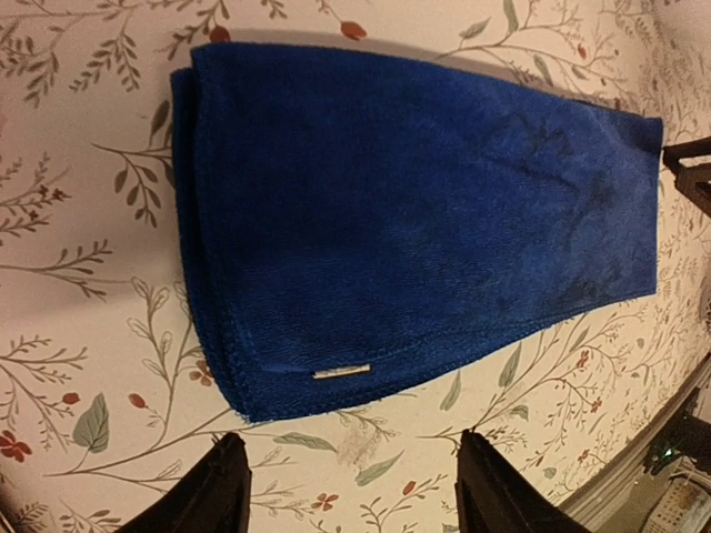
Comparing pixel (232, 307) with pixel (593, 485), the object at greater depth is pixel (593, 485).
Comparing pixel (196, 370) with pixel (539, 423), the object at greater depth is pixel (539, 423).
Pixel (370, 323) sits 6 in from the camera.
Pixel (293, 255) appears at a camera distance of 6 in.
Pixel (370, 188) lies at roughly 6 in from the camera.
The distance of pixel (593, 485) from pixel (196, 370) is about 18 in.
